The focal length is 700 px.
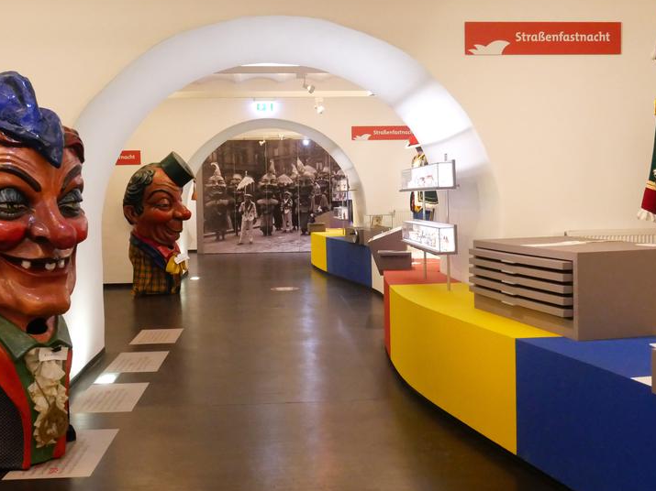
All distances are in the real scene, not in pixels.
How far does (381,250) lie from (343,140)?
6.32m

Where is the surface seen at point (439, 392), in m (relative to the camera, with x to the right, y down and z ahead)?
(0.66, 0.87, 4.09)

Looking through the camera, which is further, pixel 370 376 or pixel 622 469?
pixel 370 376

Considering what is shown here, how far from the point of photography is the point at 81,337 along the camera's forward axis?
5.27 metres

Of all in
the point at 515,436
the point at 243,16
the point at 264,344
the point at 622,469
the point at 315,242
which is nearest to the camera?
the point at 622,469

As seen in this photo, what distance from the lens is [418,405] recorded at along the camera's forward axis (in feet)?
14.2

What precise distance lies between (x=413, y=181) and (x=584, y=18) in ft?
5.90

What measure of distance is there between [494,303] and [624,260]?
34.9 inches

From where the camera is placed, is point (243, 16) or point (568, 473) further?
point (243, 16)

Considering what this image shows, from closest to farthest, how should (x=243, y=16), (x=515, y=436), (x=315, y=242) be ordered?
(x=515, y=436)
(x=243, y=16)
(x=315, y=242)

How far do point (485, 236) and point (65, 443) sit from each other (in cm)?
305

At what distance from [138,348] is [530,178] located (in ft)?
12.2

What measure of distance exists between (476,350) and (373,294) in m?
5.89

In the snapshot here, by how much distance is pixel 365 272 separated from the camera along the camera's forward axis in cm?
1018

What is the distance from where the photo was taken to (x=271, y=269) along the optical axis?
42.9 feet

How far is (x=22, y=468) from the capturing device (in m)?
3.44

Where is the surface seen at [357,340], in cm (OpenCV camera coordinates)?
(27, 86, 635)

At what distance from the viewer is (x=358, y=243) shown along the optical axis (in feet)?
34.1

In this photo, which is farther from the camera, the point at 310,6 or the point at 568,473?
the point at 310,6

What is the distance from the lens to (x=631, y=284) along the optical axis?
317 cm

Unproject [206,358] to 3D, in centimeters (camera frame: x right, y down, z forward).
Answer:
(-100, 93, 578)

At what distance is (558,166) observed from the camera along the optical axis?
471 cm

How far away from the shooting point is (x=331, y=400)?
450cm
